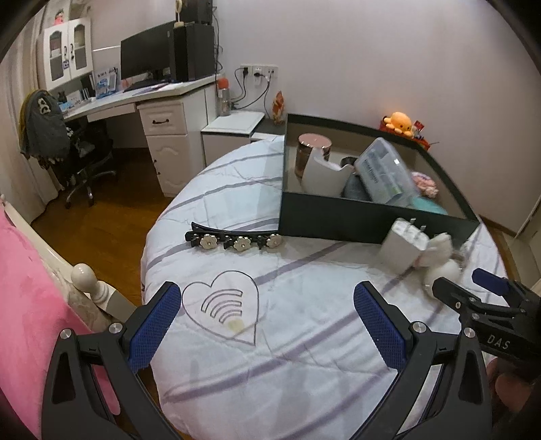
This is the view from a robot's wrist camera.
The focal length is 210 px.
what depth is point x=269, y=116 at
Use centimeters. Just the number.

131.5

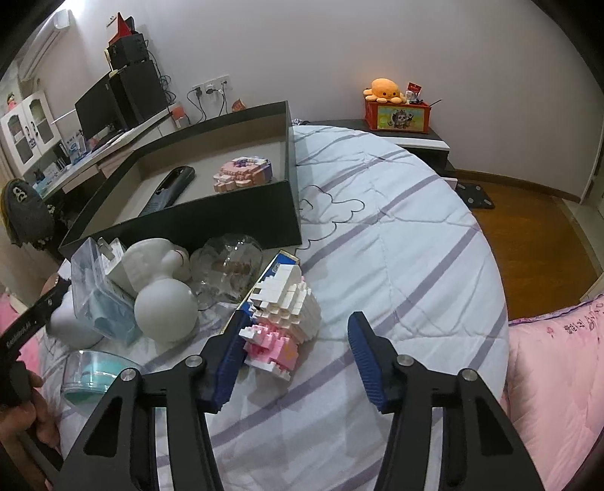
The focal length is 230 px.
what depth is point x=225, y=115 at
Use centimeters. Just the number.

29.0

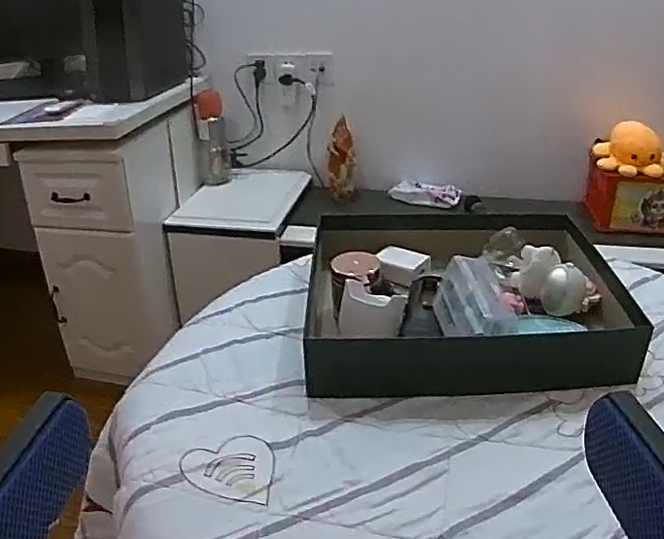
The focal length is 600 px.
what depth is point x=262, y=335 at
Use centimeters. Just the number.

53.3

